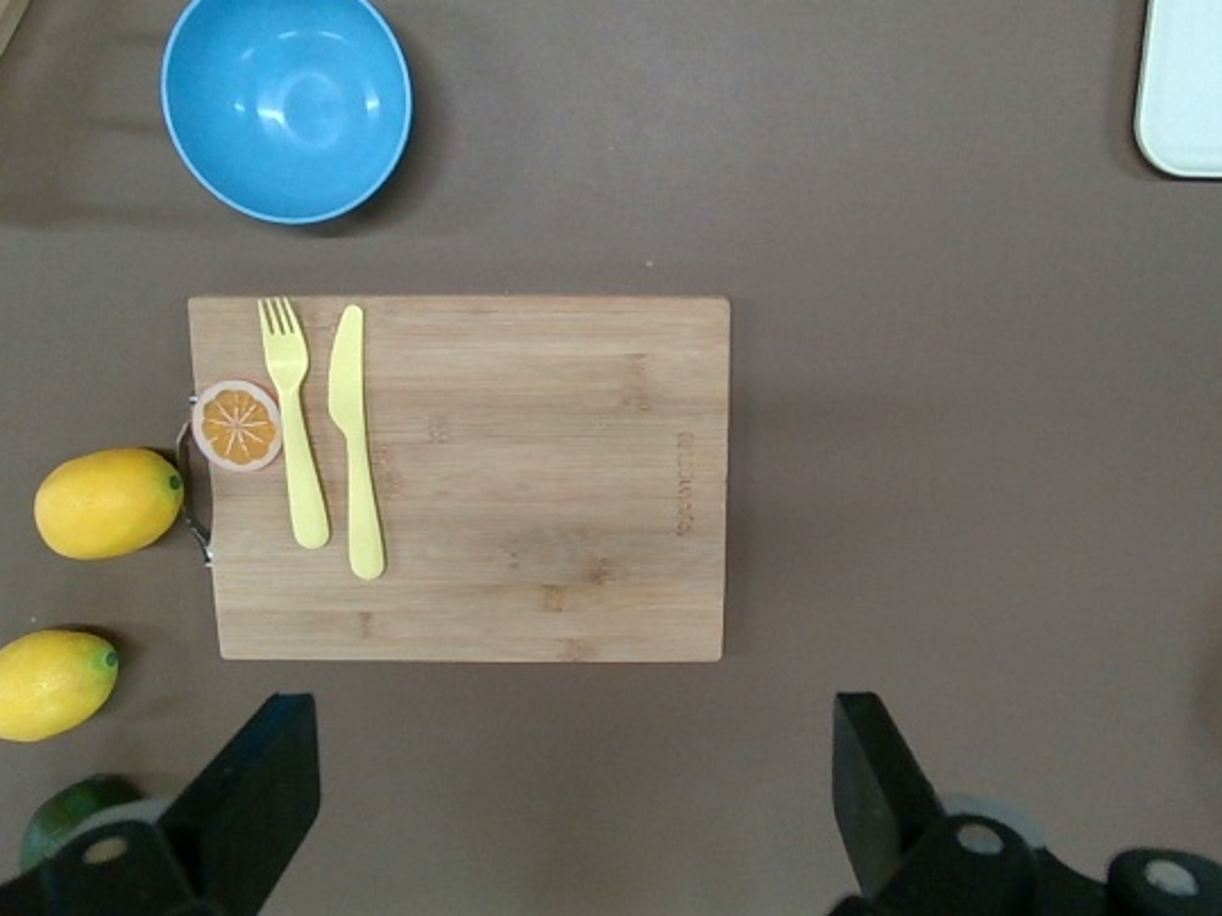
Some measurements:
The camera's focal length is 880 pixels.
### A puck slides from the blue bowl @ (286, 75) horizontally toward the right border of the image. Will it go over the image's central vertical line?
Yes

### Suppose a drawer is sized exactly for the cutting board @ (547, 429). Could the orange @ (234, 416) go in it?
Yes

### If someone wrote a plus sign in front of their answer for the length of the blue bowl @ (286, 75) minus the length of the orange @ (234, 416), did they err?
No

### If something struck the orange @ (234, 416) on its left as seen in the photo, would the orange @ (234, 416) move toward the edge or the middle of the frame?
The middle

